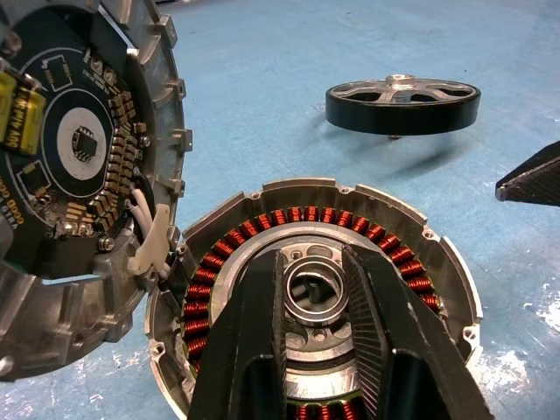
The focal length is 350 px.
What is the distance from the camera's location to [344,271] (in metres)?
0.102

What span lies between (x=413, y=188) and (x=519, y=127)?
0.353 feet

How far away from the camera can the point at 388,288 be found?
7.3 centimetres

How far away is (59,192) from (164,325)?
5.0 centimetres

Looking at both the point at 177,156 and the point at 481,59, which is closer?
the point at 177,156

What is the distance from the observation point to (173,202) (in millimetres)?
114

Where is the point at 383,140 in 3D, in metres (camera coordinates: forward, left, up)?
(0.220, -0.065, 0.047)

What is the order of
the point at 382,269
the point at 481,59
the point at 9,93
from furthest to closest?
the point at 481,59 → the point at 382,269 → the point at 9,93

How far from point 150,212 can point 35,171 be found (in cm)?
3.8

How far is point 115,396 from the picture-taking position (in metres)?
0.117

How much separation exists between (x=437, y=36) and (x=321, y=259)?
341mm

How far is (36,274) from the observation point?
65 millimetres

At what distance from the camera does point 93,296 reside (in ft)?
0.254

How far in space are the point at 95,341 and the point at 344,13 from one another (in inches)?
17.63

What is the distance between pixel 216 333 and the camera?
66 mm

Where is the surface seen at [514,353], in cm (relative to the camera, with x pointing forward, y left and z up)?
(12.1, -8.3, -5.0)

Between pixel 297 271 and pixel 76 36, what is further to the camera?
pixel 297 271

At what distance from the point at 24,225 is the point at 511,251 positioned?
0.176 meters

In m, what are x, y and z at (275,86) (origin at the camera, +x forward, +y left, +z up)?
(0.284, 0.006, 0.106)

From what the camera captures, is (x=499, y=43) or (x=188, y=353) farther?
(x=499, y=43)

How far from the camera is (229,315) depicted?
0.071m

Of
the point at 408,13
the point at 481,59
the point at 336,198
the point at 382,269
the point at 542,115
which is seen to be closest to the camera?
the point at 382,269

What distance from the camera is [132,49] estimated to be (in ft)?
0.281
